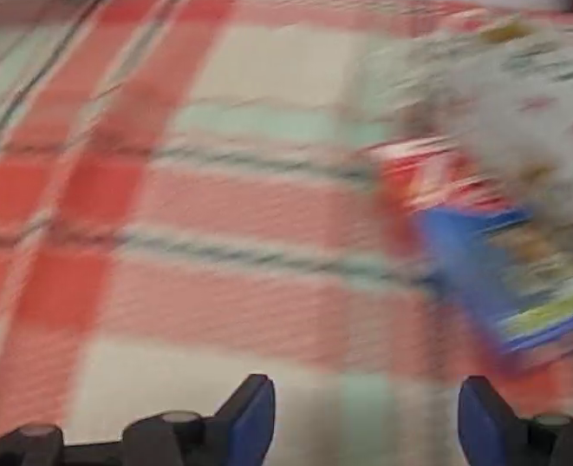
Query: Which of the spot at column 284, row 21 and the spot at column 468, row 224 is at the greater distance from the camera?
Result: spot at column 284, row 21
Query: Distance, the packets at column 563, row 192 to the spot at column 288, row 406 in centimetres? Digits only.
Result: 10.8
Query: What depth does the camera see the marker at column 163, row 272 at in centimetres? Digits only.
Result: not in frame
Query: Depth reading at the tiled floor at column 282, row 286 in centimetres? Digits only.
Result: no tiled floor visible
